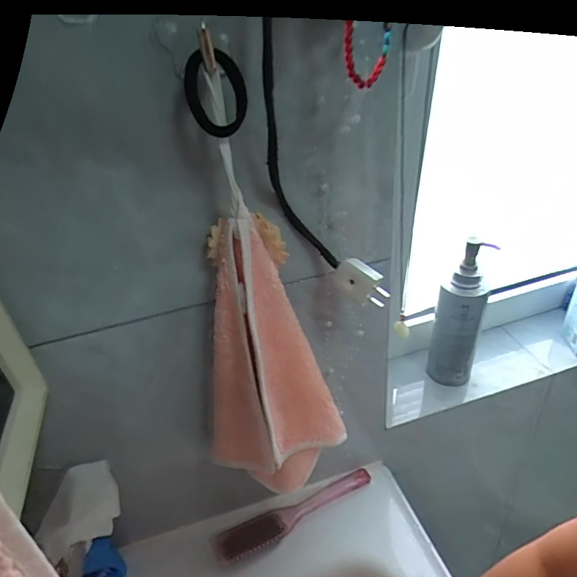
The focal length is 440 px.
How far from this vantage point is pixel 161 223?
38.3 centimetres

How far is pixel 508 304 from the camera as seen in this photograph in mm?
771

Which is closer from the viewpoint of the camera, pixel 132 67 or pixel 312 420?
pixel 132 67

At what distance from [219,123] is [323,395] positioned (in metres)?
0.291

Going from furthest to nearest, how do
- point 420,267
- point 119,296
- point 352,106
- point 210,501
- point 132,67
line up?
point 420,267, point 210,501, point 119,296, point 352,106, point 132,67

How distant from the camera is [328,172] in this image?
0.398 metres

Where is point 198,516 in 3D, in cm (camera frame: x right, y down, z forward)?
(-12.4, 31.6, 60.1)

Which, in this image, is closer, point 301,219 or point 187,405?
point 301,219

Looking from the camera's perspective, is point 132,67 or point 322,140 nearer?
point 132,67

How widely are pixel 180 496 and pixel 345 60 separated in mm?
561

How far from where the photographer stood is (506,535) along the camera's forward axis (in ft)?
3.185

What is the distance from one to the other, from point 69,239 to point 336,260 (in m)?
0.242

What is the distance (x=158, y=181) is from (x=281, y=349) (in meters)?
0.189

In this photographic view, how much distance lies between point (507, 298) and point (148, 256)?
2.088 ft

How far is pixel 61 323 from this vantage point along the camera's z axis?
0.401m

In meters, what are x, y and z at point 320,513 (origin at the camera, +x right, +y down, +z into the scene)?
(0.043, 0.308, 0.596)

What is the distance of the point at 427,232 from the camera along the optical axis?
0.896 m

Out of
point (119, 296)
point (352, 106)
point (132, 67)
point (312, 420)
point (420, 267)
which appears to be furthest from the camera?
point (420, 267)

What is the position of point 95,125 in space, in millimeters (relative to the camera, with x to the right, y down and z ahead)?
(-150, -126, 338)

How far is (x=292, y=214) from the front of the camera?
0.408 meters

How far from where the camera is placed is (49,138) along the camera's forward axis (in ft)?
1.097

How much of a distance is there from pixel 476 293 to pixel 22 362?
1.742 ft

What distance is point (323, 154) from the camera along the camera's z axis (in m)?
0.389
